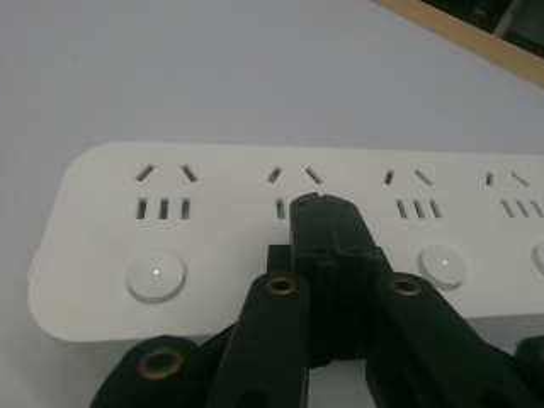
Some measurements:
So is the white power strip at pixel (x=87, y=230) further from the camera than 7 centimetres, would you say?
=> Yes.
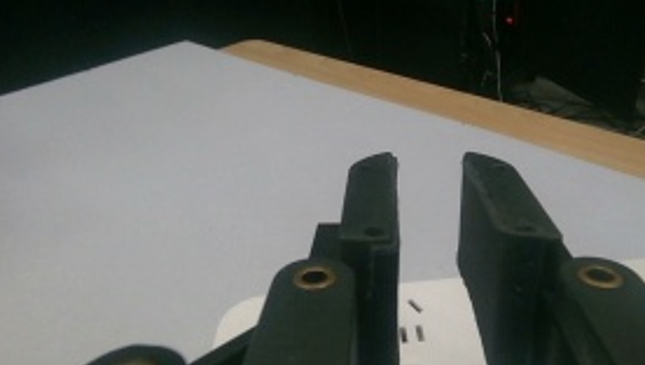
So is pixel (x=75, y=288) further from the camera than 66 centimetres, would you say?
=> No.
